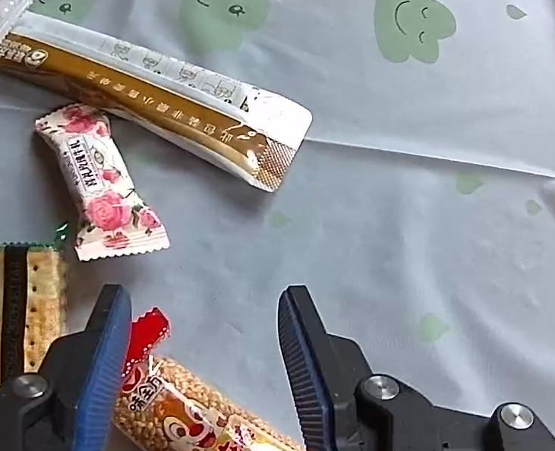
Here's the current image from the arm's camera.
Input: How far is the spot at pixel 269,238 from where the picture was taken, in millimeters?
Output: roughly 181 millimeters
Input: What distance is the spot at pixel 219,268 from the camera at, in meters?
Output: roughly 0.176 meters
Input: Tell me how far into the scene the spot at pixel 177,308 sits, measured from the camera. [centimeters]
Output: roughly 17.0 centimeters
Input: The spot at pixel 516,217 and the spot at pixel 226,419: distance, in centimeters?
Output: roughly 14.5 centimeters
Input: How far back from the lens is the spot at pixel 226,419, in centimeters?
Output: roughly 13.7 centimeters
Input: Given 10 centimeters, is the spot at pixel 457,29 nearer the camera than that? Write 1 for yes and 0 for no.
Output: 0
